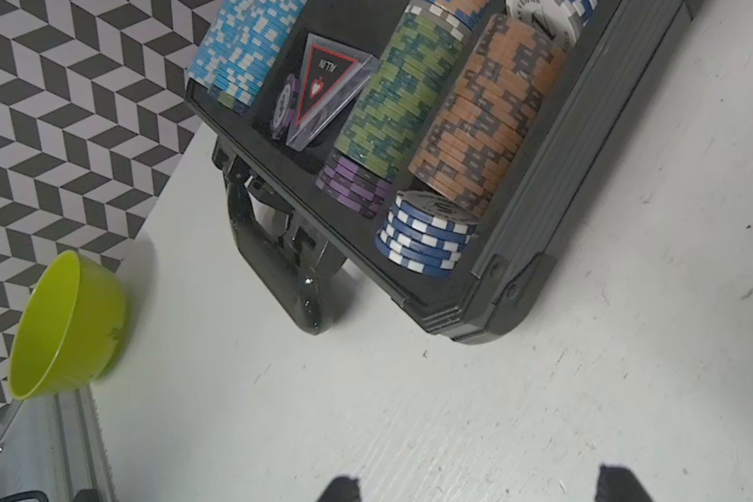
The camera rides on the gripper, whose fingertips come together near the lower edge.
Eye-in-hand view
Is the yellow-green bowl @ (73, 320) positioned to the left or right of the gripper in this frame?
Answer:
left
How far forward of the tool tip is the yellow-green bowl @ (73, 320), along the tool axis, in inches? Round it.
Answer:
10
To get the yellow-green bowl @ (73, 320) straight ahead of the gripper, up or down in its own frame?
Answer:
down
